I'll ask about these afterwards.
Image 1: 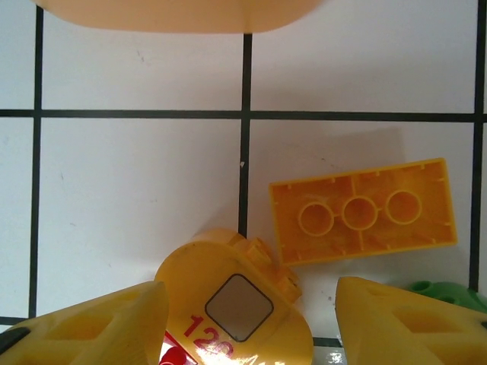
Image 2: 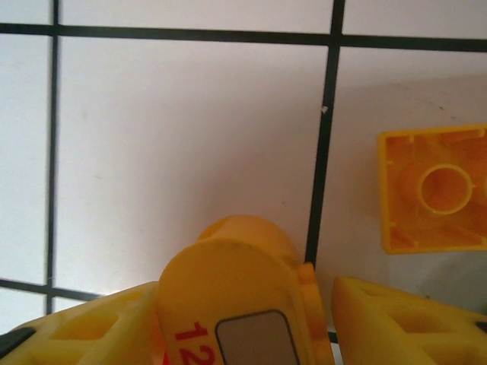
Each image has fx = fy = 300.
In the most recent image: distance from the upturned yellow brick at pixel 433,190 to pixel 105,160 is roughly 0.107 meters
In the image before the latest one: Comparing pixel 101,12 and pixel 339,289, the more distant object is pixel 101,12.
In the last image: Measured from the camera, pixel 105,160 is 0.111 meters away.
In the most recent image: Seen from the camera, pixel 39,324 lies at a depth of 0.065 meters.
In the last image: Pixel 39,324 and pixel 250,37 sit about 0.099 meters from each other.
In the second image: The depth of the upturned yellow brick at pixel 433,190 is 0.081 meters.
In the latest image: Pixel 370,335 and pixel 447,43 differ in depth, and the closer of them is pixel 370,335.
